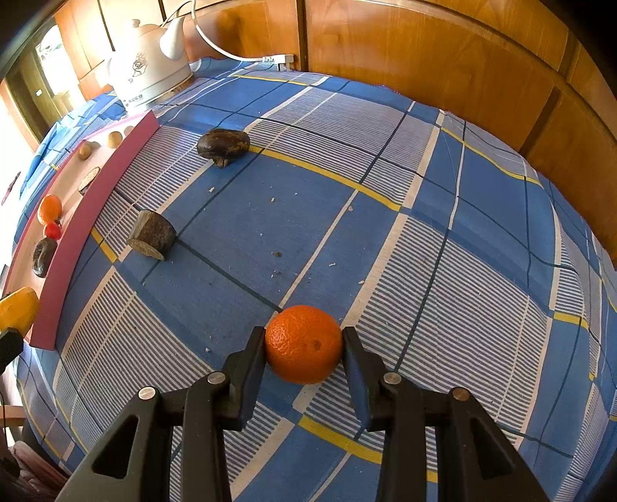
Horizontal move in the image needed to bring the orange @ (303, 337) to the cut stump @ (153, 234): left.
Toward the cut stump, the orange @ (303, 337) must move in the image in this vertical direction: up.
